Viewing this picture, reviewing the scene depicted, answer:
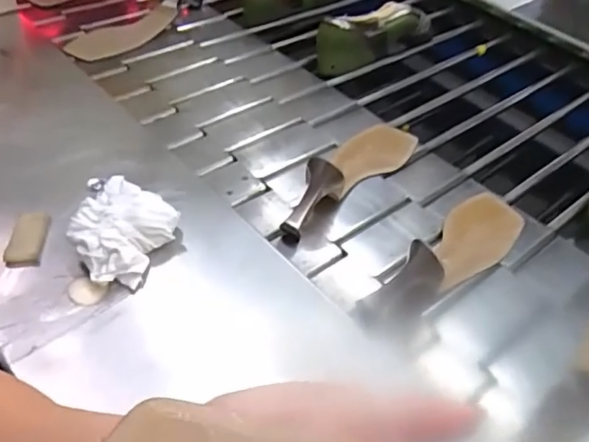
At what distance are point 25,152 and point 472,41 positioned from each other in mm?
815

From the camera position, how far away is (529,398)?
498 millimetres

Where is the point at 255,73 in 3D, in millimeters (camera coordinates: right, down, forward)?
(-60, -231, 872)

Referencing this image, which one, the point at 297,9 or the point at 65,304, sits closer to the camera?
the point at 65,304

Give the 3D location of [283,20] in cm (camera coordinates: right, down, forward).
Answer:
(-2.0, -36.8, 102.4)

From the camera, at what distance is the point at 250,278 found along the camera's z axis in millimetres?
536

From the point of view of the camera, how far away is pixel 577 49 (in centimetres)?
101.4

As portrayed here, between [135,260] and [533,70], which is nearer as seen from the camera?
[135,260]

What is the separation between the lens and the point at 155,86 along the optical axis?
80.2cm

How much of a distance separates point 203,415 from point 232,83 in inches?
27.68

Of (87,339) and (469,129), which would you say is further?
(469,129)

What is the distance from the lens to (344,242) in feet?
2.04

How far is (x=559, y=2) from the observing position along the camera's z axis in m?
1.17

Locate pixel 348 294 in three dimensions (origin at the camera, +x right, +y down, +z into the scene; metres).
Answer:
(0.055, 0.075, 0.567)

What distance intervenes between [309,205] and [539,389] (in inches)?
11.28

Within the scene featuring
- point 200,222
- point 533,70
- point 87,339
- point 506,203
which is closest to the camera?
point 87,339

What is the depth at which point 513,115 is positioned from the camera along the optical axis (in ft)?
2.87

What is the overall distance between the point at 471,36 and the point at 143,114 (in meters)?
0.65

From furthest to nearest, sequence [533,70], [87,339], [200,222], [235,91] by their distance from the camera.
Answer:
[533,70], [235,91], [200,222], [87,339]

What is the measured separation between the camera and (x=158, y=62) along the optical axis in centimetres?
86.5

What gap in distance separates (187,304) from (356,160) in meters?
0.31

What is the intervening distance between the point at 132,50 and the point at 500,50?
651 millimetres

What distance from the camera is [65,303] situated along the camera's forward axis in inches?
18.90
